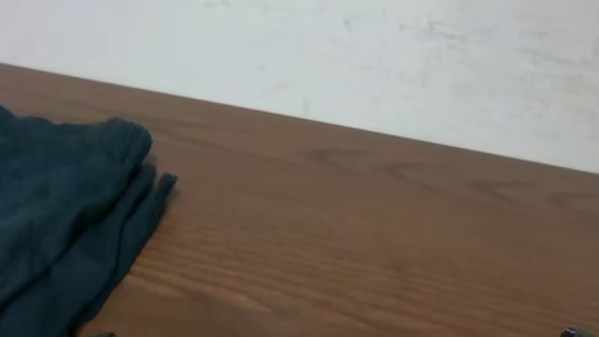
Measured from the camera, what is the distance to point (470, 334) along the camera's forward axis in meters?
0.314

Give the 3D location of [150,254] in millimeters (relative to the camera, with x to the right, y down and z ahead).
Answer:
(-113, 66, 353)

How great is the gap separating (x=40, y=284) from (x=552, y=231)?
454 millimetres

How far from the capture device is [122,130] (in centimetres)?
43.2

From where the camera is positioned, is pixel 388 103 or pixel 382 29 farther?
pixel 388 103

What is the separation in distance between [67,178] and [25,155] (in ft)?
0.237

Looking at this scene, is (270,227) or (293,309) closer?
(293,309)

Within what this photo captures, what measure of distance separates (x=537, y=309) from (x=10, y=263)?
0.375 m

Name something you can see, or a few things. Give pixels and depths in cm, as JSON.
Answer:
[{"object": "white wall", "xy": [449, 39], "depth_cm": 54.8}]

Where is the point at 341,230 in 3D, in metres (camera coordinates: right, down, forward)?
(0.038, 0.057, 0.409)

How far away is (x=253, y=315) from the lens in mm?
312

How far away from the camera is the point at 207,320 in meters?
0.303

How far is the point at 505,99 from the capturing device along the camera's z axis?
574 millimetres

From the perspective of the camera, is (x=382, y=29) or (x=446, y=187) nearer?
(x=446, y=187)

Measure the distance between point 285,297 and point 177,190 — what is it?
16.5 cm

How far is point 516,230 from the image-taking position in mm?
443

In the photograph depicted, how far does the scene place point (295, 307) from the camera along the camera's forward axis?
12.67 inches

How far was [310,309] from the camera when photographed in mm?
321
